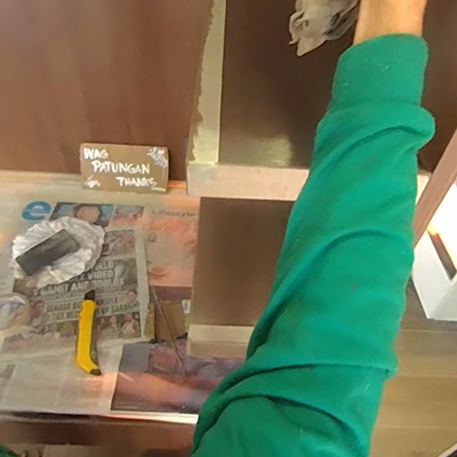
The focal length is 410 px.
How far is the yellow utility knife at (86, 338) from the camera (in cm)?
77.7
